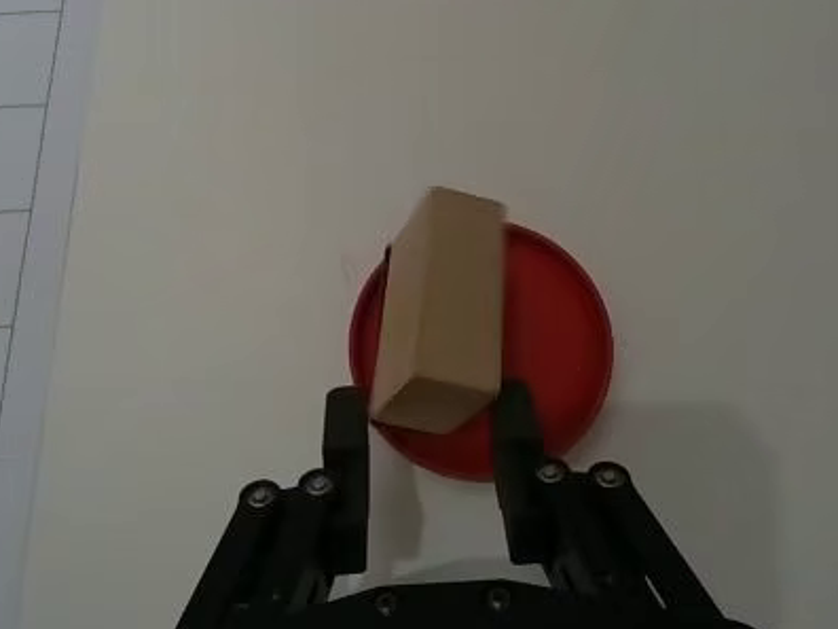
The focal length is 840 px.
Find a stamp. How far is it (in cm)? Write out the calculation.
Location: (436, 310)
Endpoints: (430, 432), (460, 192)
Span in the image = sqrt((460 - 430)^2 + (432 - 192)^2) = 242 px
Physical span ≈ 5.1 cm
Distance from the camera = focal length * physical span / span in the image = 840 * 5.1 / 242 = 17.7 cm
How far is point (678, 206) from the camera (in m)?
0.217
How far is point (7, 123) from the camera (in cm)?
23.8
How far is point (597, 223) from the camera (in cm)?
21.7
